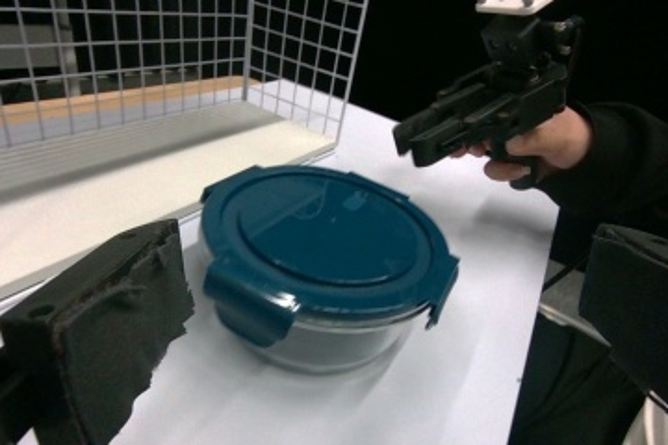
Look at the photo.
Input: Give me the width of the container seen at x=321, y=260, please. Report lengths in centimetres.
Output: 13.5 centimetres
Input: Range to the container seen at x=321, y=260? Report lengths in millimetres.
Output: 209 millimetres
